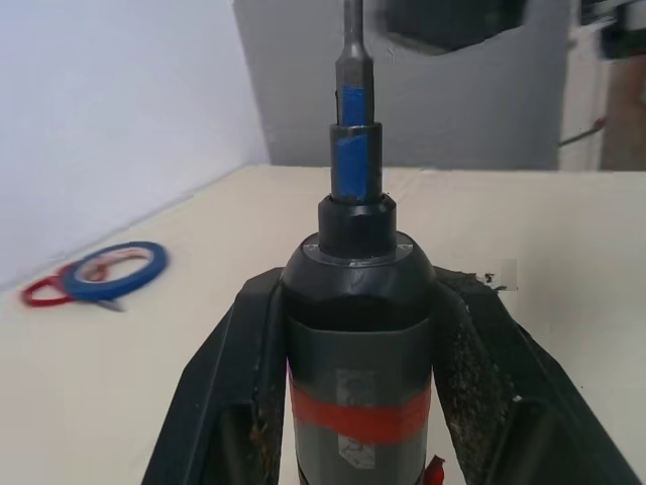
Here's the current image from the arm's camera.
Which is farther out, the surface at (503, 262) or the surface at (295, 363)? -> the surface at (503, 262)
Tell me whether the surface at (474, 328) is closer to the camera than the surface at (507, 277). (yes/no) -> yes
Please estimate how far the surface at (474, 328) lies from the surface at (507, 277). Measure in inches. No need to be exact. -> approximately 11 inches
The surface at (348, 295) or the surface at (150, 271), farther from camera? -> the surface at (150, 271)
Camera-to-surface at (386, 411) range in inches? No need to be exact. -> approximately 3 inches
